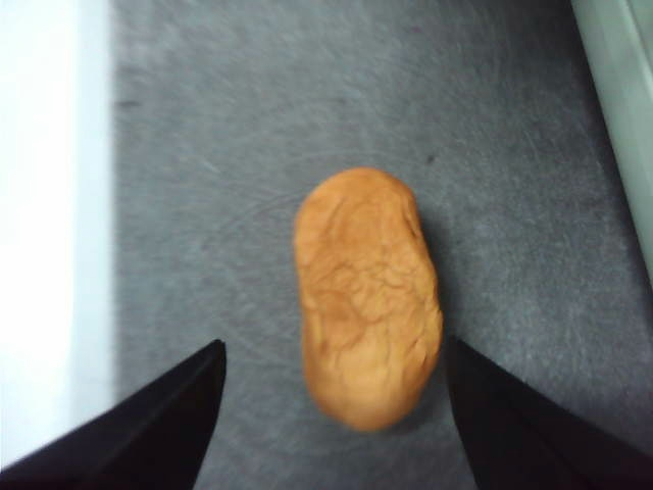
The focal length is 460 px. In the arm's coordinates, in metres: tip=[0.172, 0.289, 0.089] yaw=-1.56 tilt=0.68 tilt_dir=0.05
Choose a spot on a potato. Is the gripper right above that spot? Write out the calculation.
Potato: at (368, 281)
Going straight down, the gripper lands at: (339, 359)
Gap right in the image: about 0.009 m
Gap up in the image: about 0.025 m
Image right, in the arm's axes = (cos(yaw), sin(yaw)) = (cos(-1.56), sin(-1.56)) = (0.011, -1.000)
Image up, in the arm's axes = (-sin(yaw), cos(yaw)) = (1.000, 0.011)
Move = gap right * image right + gap up * image up = 0.009 * (0.011, -1.000) + 0.025 * (1.000, 0.011) = (0.025, -0.009) m
Goal = tip + move = (0.172, 0.289) + (0.025, -0.009) = (0.197, 0.280) m
Distance to move = sqrt(0.025^2 + (-0.009)^2) = 0.027 m
Lined up (within 0.02 m)? 0.027 >= 0.02, so no
